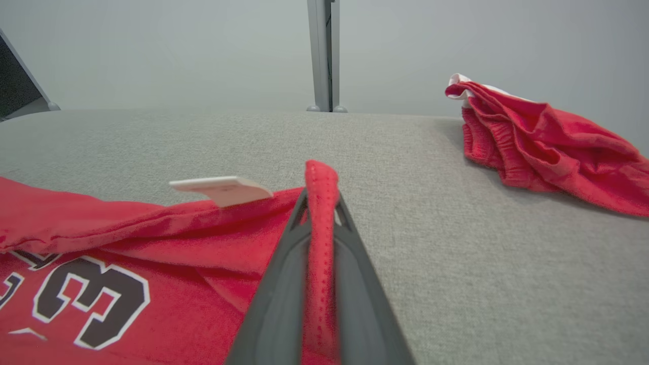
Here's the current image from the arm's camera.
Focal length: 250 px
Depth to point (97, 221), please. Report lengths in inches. The depth is 6.4 in.
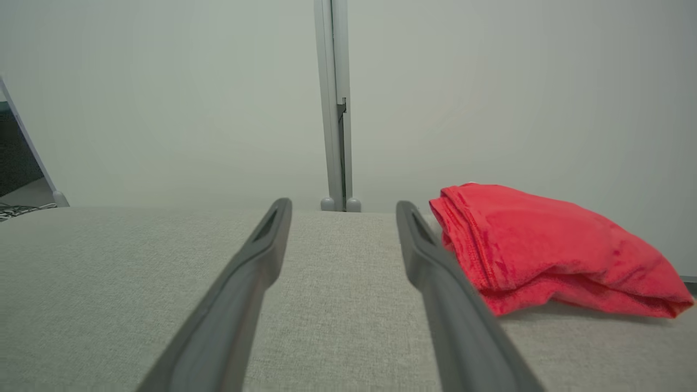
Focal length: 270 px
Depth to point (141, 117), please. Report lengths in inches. The depth is 28.2 in.
